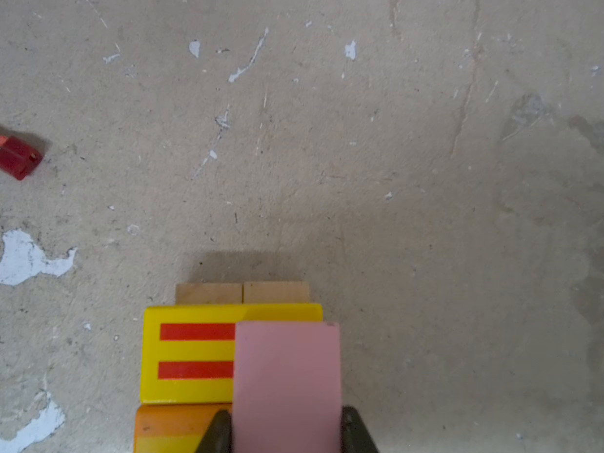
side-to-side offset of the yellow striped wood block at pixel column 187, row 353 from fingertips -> About 2.8 cm left.
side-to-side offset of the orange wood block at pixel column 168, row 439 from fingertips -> About 3.3 cm left.
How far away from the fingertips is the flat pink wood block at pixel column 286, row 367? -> approx 1.7 cm
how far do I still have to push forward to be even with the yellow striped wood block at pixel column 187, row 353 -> About 1.7 cm, forward only.
